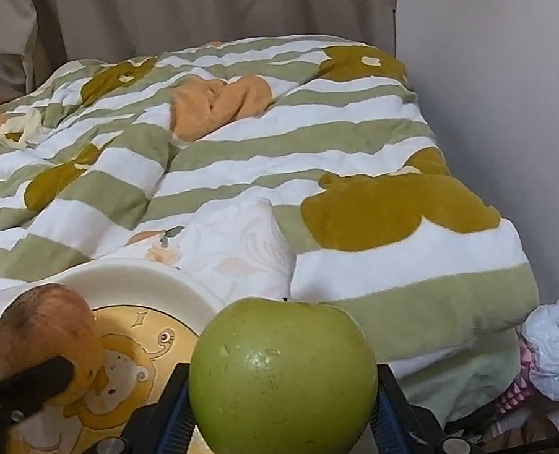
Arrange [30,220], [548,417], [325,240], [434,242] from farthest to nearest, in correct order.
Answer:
[30,220] > [548,417] > [325,240] > [434,242]

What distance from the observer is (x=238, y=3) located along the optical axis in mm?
1096

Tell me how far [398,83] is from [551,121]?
0.351m

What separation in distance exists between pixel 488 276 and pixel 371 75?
23.92 inches

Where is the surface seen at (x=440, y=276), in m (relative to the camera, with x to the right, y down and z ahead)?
(0.157, 0.045, 0.346)

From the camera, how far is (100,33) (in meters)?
1.087

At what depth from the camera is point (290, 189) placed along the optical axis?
19.63 inches

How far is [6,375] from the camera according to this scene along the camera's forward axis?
0.144 meters

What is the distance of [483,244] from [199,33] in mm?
1158

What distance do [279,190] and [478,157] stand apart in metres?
0.510

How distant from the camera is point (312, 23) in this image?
3.897 feet

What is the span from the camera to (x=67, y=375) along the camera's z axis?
0.136m

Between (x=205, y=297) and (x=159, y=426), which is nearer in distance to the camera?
(x=159, y=426)

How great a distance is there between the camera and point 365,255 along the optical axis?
379 mm

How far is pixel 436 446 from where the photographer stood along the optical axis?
2.74 inches

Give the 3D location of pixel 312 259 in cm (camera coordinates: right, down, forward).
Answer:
(3.4, 3.4, 39.3)

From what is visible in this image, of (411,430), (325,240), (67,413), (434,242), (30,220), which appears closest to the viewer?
(411,430)

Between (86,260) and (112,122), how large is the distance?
399mm

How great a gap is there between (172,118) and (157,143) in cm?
7.1

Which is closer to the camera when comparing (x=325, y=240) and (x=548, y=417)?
(x=325, y=240)

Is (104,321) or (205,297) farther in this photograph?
(104,321)

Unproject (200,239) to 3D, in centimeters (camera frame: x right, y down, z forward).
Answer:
(-5.7, 0.8, 27.2)

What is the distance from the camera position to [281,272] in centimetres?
23.8
